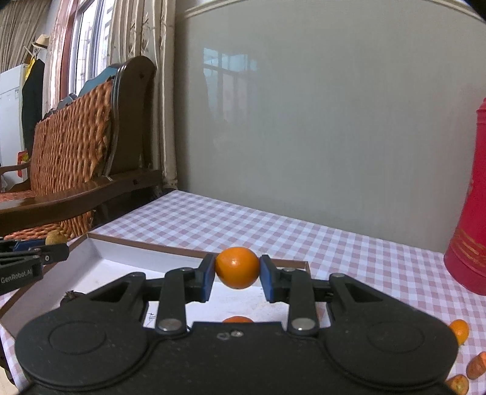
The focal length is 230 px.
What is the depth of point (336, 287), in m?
0.08
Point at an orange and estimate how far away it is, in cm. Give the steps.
Position in the image: (237, 265)
Opposite edges: (237, 247), (237, 289)
Span in pixels = 289 - 247 = 42 px
Real span: about 2.6 cm
Distance from the camera = focal length * real span / span in pixels = 230 * 2.6 / 42 = 14.2 cm
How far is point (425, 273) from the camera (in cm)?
27.0
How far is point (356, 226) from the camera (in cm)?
44.7
